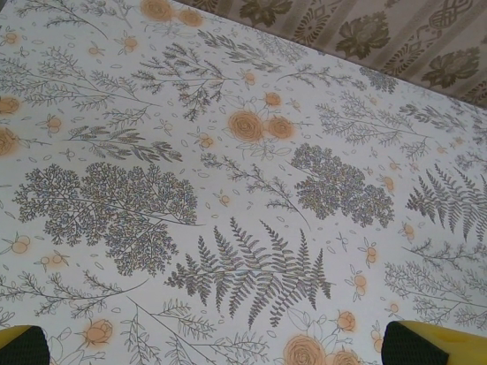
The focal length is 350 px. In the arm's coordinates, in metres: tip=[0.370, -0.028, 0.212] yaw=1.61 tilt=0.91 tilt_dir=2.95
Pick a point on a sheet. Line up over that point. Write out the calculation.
Sheet: pixel (215, 202)
Where the gripper would land: (145, 357)
Error right in the image ≈ 0.058 m
Error up in the image ≈ 0.137 m
Image right, in the arm's axes = (cos(yaw), sin(yaw)) = (cos(1.61), sin(1.61)) = (-0.039, 0.999)
Image up, in the arm's axes = (-sin(yaw), cos(yaw)) = (-0.999, -0.039)
Move = error right · image right + error up · image up = 0.058 · (-0.039, 0.999) + 0.137 · (-0.999, -0.039) = (-0.139, 0.053) m
New position = tip + move = (0.370, -0.028) + (-0.139, 0.053) = (0.231, 0.025) m
Length of the move = √((-0.139)² + 0.053²) = 0.149 m
Lined up to begin with (within 0.02 m)? 0.149 ≥ 0.02, so no
